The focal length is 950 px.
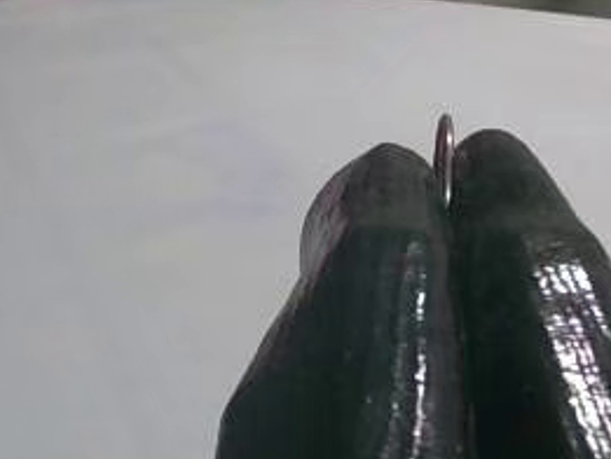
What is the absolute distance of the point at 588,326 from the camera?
0.214 feet

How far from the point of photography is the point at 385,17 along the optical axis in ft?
2.620

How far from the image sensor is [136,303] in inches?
12.70

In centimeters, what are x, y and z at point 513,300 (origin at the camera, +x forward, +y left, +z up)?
(6.8, -1.5, -0.5)

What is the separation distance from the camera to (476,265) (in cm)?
7.3

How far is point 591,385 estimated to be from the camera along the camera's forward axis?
6.3cm

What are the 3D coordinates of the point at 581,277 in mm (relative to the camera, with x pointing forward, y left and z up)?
(69, -20, -3)

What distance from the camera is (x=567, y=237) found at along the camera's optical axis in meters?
0.073

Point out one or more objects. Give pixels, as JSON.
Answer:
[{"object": "key ring", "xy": [443, 129]}]

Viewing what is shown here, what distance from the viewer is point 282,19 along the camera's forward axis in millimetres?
776

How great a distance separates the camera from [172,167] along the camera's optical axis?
1.372 feet
